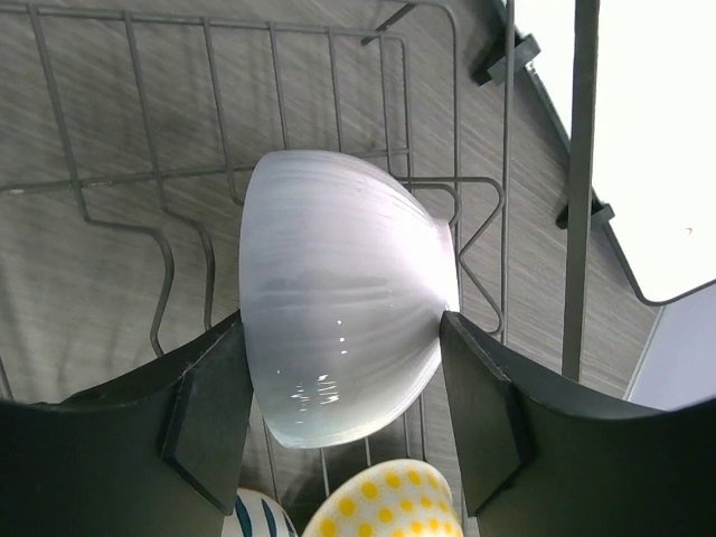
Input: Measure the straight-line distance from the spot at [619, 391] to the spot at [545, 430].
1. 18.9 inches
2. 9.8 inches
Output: 1. 18.9 inches
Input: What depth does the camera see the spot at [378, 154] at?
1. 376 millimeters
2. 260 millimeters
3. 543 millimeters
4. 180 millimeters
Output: 2. 260 millimeters
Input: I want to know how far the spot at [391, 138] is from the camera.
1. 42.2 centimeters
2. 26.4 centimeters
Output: 2. 26.4 centimeters
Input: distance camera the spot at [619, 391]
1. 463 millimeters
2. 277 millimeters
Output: 1. 463 millimeters
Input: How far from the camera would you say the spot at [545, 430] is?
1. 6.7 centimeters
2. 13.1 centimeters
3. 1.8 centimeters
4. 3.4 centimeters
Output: 1. 6.7 centimeters
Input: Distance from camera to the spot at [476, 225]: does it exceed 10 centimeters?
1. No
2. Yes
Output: 2. Yes
